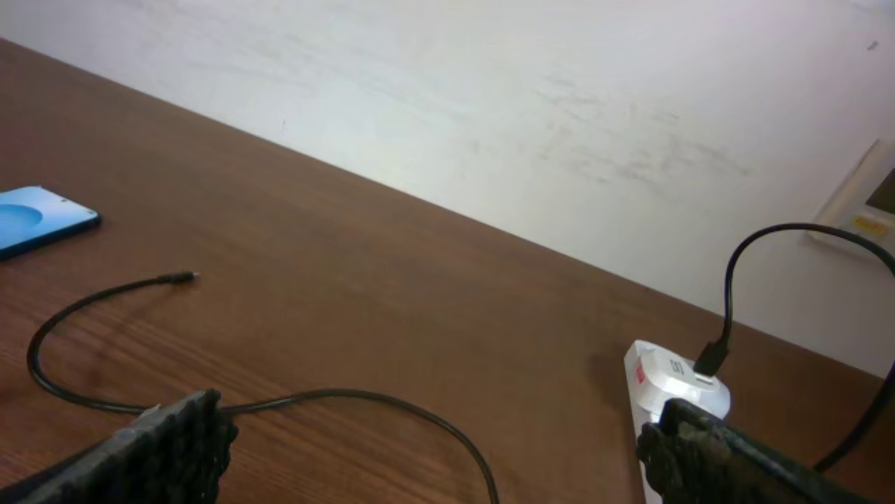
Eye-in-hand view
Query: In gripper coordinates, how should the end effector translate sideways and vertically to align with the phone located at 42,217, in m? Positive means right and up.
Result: (-0.321, -0.054)
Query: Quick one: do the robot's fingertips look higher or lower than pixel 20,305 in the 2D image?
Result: lower
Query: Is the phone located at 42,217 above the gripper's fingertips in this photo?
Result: yes
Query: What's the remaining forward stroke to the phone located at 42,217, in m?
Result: 0.262
